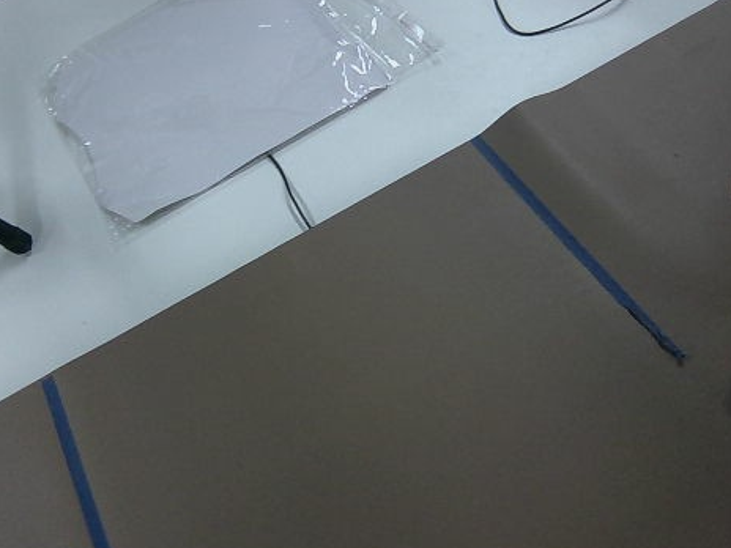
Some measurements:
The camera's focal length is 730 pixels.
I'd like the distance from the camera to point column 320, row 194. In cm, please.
75.7
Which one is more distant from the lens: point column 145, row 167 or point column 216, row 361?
point column 145, row 167
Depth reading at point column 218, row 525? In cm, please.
50.3
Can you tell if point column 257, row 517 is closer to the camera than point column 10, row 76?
Yes
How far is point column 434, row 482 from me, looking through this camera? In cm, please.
49.5
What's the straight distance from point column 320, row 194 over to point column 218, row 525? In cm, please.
36.2
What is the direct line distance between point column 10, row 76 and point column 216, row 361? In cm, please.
58.4
